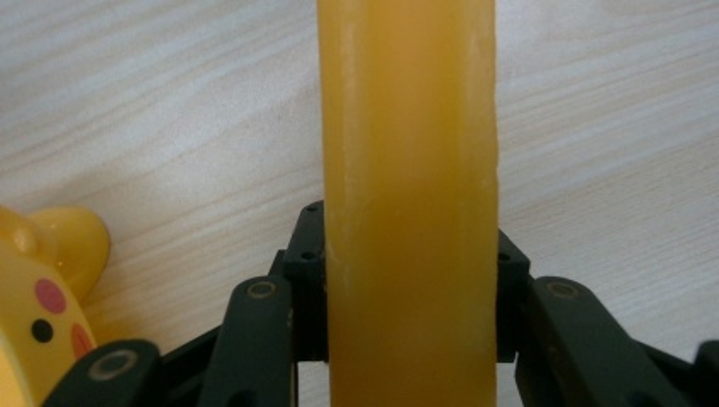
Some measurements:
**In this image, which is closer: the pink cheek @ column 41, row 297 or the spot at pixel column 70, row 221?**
the pink cheek @ column 41, row 297

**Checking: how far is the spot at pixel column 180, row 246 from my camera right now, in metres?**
roughly 0.135 metres

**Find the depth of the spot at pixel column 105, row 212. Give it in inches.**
roughly 5.3 inches

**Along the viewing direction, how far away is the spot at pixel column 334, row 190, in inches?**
roughly 2.6 inches

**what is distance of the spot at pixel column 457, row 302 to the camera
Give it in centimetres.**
roughly 6.5 centimetres

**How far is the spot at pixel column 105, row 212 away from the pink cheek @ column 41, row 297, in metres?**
roughly 0.049 metres

